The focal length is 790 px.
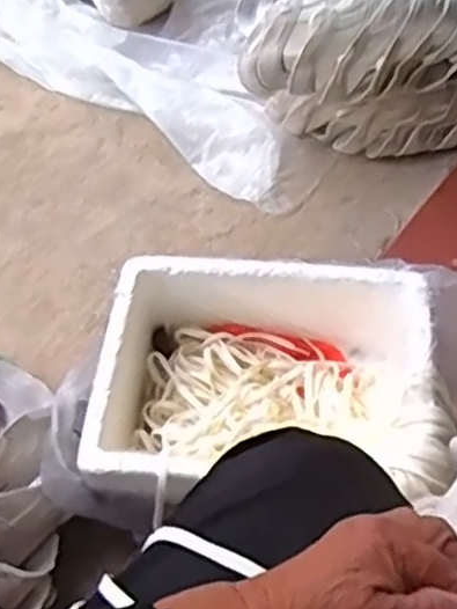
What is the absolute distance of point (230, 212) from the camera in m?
1.19

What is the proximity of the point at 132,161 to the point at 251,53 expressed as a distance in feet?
0.97

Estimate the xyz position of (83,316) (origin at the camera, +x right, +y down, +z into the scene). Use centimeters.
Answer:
(-20.3, 1.6, 112.8)

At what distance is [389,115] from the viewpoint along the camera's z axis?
1145mm

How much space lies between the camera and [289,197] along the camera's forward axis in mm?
1167

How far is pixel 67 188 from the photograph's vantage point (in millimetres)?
1270

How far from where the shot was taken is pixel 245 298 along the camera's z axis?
0.91m

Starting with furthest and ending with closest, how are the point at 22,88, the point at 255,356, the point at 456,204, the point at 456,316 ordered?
the point at 22,88
the point at 456,204
the point at 255,356
the point at 456,316

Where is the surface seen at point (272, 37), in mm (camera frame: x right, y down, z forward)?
(60, -363, 1052)

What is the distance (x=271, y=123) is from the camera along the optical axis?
1221mm

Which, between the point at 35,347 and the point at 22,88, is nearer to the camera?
the point at 35,347

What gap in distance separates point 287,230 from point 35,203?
412 millimetres

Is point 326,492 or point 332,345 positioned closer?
point 326,492

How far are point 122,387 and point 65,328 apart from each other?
309 millimetres

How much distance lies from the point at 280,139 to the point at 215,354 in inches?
17.12

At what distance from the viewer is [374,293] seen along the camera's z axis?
33.90 inches

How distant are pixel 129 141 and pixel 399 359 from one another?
2.168ft

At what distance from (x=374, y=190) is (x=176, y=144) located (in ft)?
1.04

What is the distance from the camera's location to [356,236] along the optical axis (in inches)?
43.85

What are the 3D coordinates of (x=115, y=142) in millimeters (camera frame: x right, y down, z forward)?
(-188, -268, 1301)

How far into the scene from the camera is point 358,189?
3.808 ft

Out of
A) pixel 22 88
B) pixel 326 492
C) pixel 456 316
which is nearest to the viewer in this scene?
pixel 326 492

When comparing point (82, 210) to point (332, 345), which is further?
point (82, 210)
